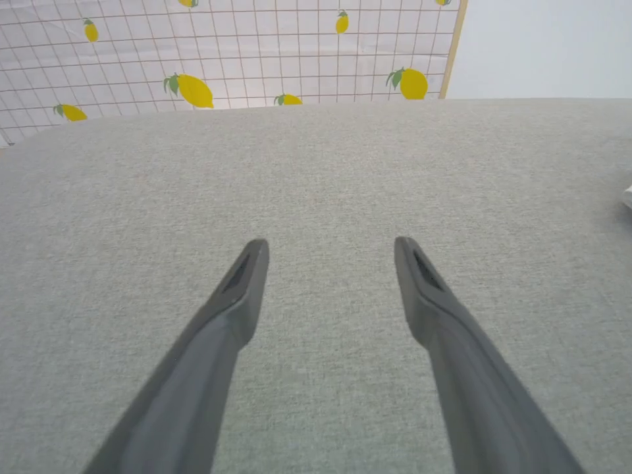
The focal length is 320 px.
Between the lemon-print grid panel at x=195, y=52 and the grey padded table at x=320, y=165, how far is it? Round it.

69 centimeters

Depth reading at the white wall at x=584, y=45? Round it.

97 centimeters

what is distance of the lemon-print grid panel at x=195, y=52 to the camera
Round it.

75 centimeters

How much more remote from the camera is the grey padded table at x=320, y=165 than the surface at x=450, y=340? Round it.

20 centimeters

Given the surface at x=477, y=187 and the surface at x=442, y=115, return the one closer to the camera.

The surface at x=477, y=187

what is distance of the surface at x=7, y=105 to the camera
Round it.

79 centimeters

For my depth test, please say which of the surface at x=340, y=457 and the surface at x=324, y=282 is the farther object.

The surface at x=324, y=282

